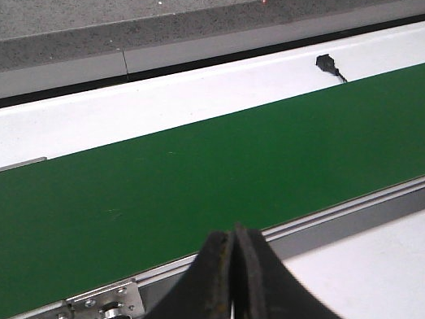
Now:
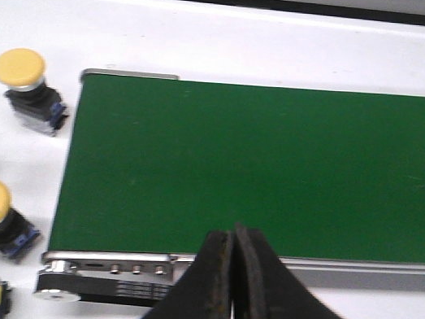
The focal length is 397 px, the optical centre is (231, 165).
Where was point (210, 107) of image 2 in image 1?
[78, 171]
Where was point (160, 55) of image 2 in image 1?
[37, 148]
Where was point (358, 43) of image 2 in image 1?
[206, 86]
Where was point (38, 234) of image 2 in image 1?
out of view
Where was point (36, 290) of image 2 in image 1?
out of view
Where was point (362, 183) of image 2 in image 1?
[217, 187]
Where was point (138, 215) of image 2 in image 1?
[30, 278]
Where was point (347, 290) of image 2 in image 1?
hidden
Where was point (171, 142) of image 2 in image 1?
[48, 210]
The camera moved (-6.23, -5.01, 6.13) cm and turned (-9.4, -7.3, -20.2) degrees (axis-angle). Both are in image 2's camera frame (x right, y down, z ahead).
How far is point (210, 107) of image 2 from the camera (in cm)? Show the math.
Same point in image 1: (78, 171)
Lens distortion: small
Without the rotation = (78, 171) rotated by (9.4, 7.3, 20.2) degrees = (149, 64)
Shift in x = 149 - 210 = -61 px
Pixels from centre = 149 - 231 = -82 px
Depth = (focal length * move right - pixels from centre * move ahead) / shift = (397 * (-6.23) - (-82) * 6.13) / (-61) = (-2473.31 - (-502.66)) / (-61) = -1970.65 / (-61) = 32.3 cm
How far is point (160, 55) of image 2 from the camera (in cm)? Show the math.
Same point in image 1: (37, 148)
Lens distortion: small
Without the rotation = (37, 148) rotated by (9.4, 7.3, 20.2) degrees = (119, 29)
Shift in x = 119 - 160 = -41 px
Pixels from centre = 119 - 231 = -112 px
Depth = (focal length * move right - pixels from centre * move ahead) / shift = (397 * (-6.23) - (-112) * 6.13) / (-41) = (-2473.31 - (-686.56)) / (-41) = -1786.75 / (-41) = 43.6 cm
